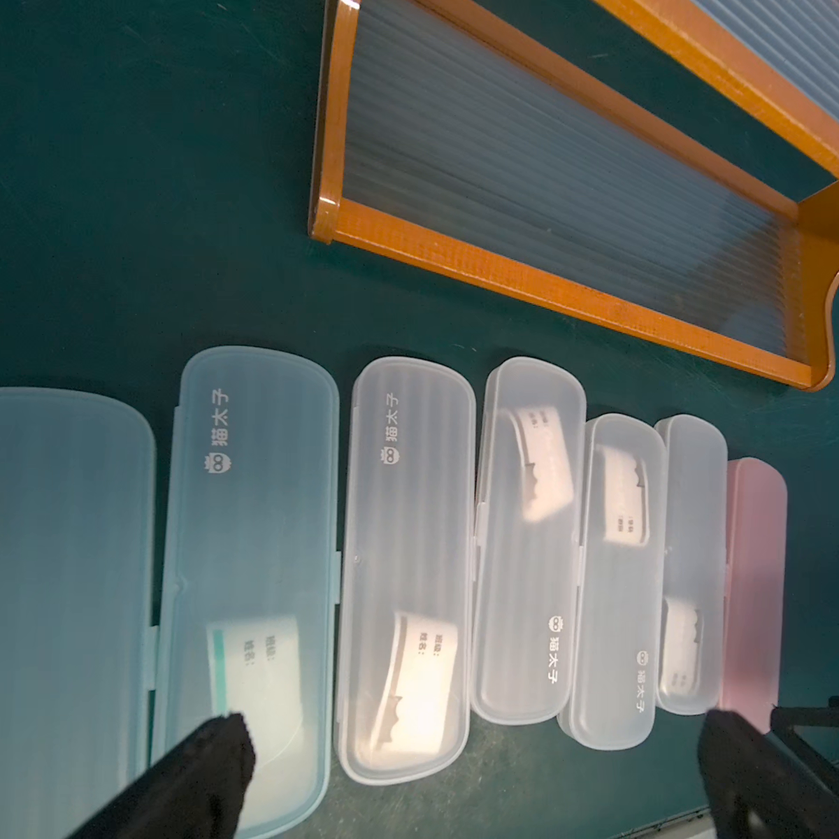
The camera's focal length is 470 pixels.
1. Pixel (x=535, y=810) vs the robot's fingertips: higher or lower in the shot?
Lower
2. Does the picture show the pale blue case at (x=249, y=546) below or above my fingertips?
Above
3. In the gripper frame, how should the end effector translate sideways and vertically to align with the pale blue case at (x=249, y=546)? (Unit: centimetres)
Left 10.7 cm / down 5.2 cm
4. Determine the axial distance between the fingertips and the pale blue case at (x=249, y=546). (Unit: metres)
0.114 m
